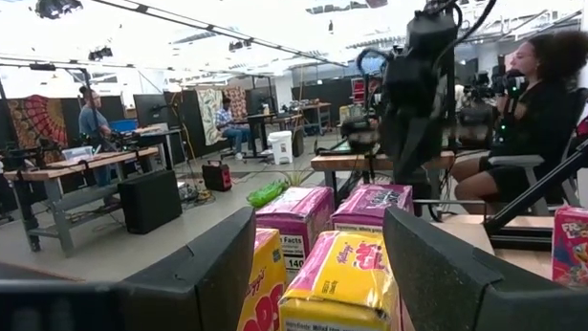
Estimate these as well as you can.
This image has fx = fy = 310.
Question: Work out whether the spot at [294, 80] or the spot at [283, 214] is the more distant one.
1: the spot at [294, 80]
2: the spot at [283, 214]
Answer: 1

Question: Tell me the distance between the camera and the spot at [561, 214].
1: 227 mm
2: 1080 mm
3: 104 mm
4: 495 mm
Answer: 4

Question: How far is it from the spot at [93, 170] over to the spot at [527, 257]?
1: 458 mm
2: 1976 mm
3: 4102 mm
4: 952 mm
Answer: 3

